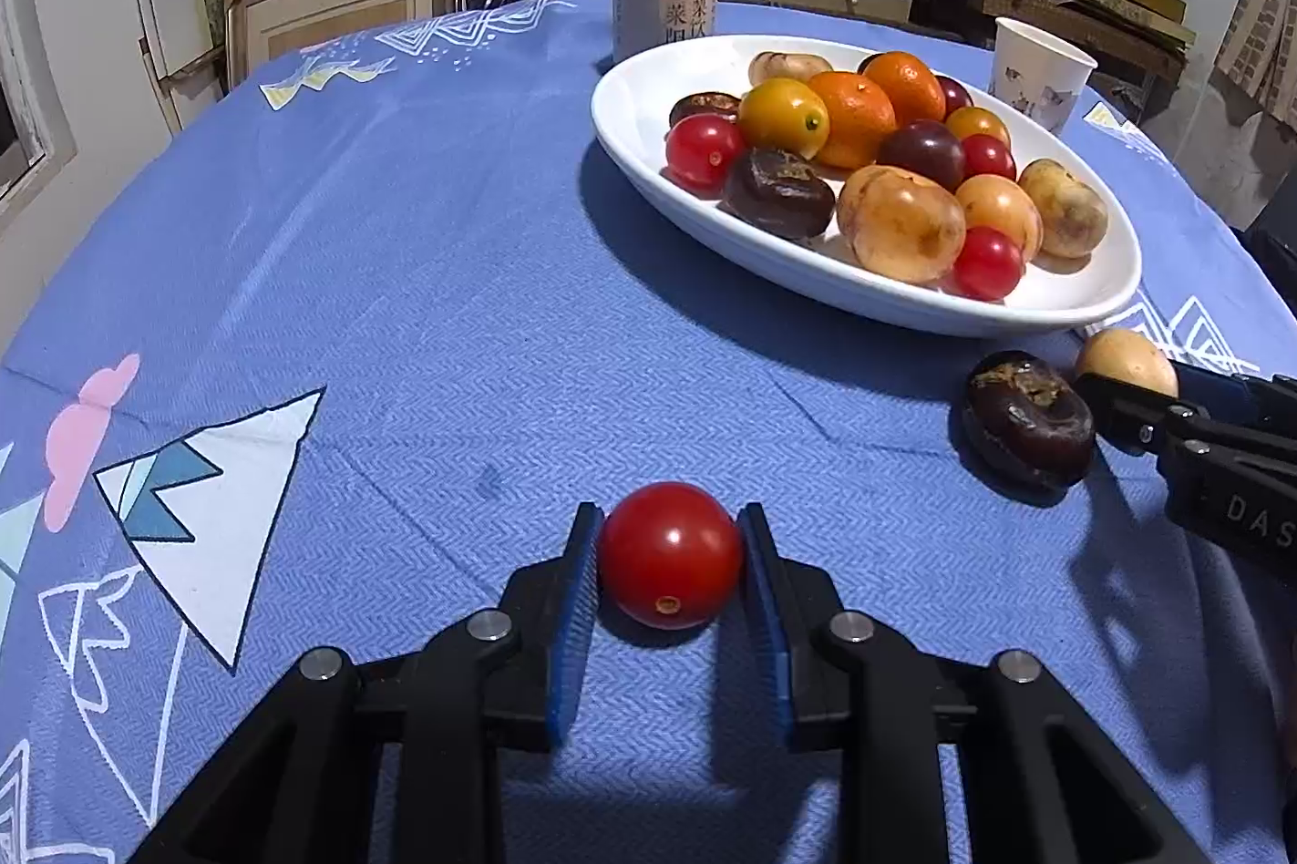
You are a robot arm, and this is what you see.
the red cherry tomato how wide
approx. 29 millimetres
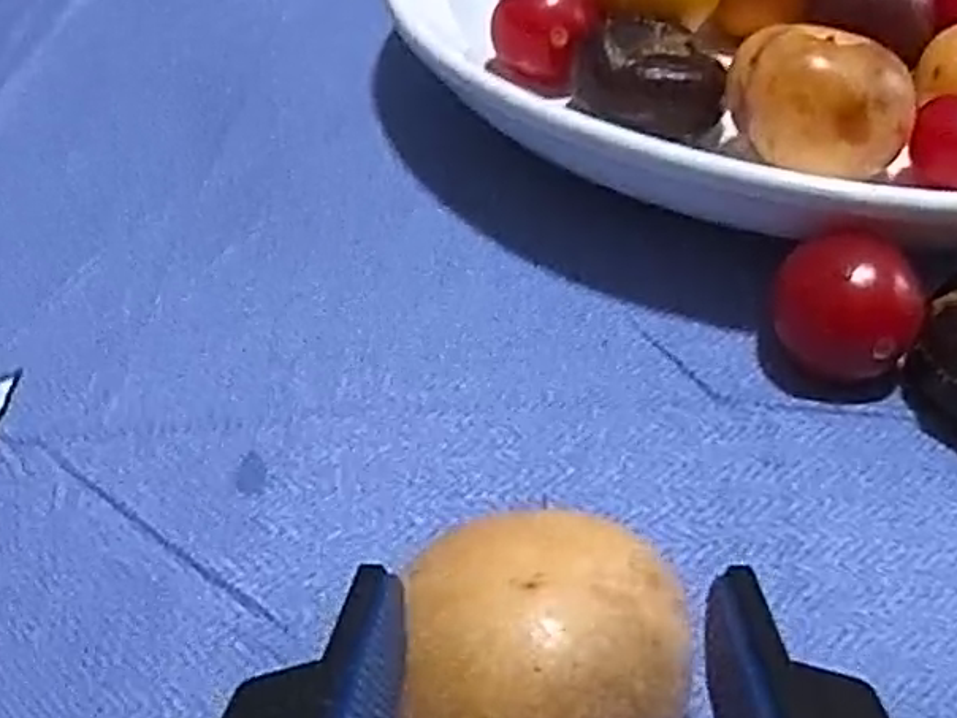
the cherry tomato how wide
approx. 30 millimetres
